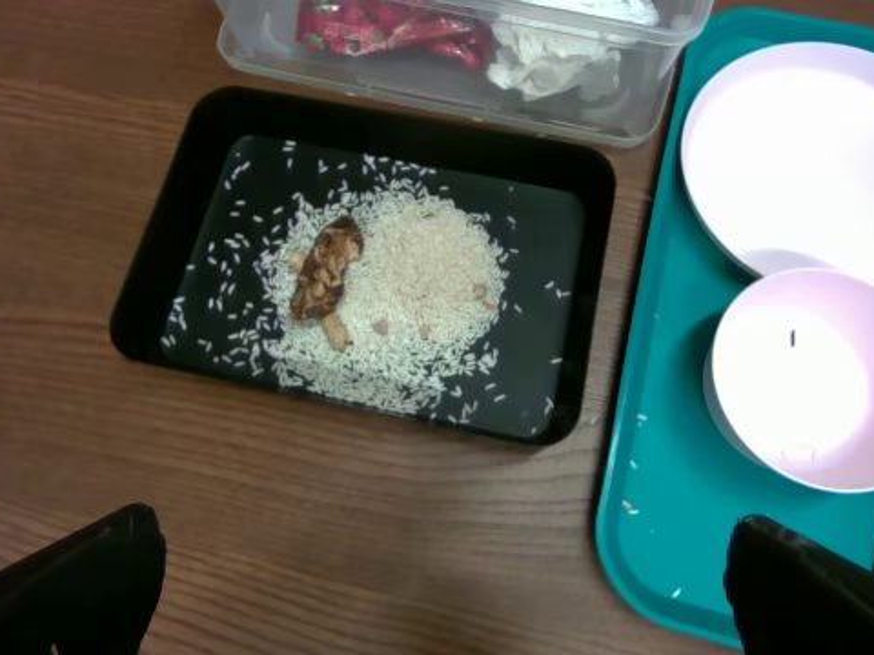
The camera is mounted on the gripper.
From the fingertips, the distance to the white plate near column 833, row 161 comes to 41.2 cm.
